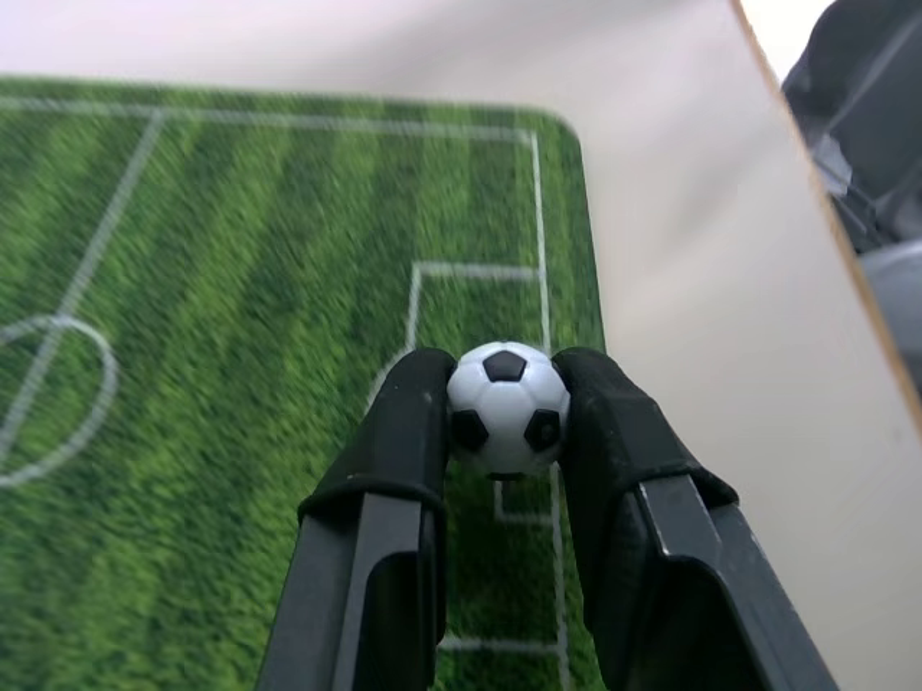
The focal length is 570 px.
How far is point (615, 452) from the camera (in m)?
0.068
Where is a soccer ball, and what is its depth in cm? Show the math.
Position in the image: (504, 409)
Opposite edges: (502, 342), (517, 475)
Span in the image = √((517 − 502)² + (475 − 342)²) = 134 px
True span ≈ 2.1 cm
Distance = focal length × true span / span in the image = 570 × 2.1 / 134 = 8.9 cm
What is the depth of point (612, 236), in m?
0.146
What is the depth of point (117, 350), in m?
0.127
